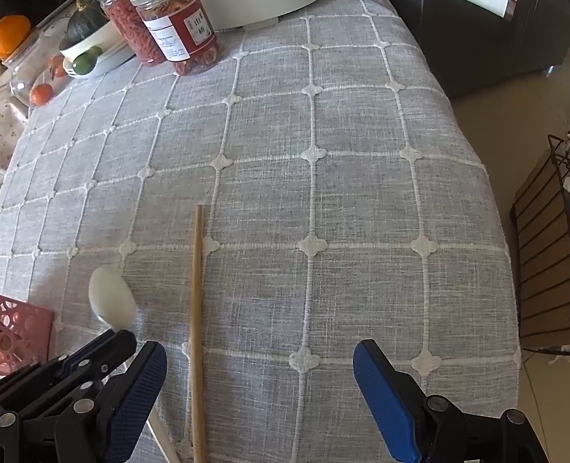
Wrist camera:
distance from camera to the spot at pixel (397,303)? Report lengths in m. 0.161
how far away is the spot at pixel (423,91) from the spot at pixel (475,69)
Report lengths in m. 0.457
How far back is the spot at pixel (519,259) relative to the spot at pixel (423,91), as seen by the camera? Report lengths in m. 0.184
